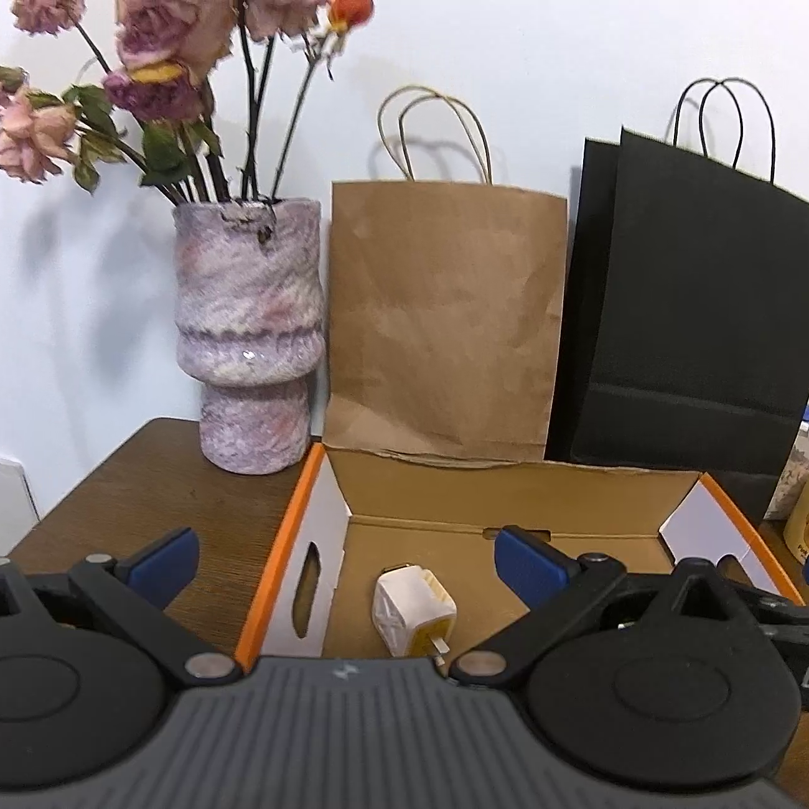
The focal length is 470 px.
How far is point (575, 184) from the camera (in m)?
0.36
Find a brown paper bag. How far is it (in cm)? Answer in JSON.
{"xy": [445, 276], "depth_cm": 36.4}
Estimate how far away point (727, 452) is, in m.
0.32
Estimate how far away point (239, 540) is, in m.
0.34
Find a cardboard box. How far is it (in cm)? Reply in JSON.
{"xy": [362, 515], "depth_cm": 36.2}
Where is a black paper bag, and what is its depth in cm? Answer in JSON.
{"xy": [697, 293], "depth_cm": 27.7}
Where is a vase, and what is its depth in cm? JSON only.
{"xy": [248, 318], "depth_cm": 34.3}
